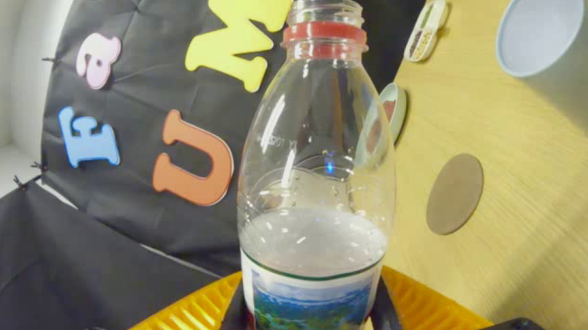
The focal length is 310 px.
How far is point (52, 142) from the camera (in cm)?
100.1
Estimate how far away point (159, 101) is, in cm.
88.7
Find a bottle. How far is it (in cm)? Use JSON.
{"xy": [315, 177], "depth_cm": 9.2}
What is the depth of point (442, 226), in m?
0.312
